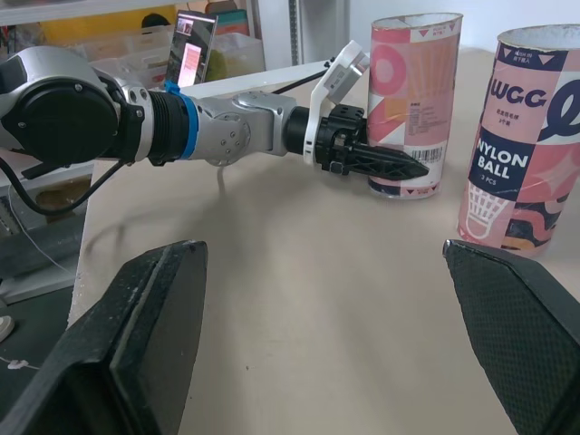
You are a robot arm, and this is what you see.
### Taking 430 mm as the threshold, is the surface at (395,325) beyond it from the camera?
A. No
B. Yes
A

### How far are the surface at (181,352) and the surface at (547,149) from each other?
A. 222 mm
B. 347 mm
A

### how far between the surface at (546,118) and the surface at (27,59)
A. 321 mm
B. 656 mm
A

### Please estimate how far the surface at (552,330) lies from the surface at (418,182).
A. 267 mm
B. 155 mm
A

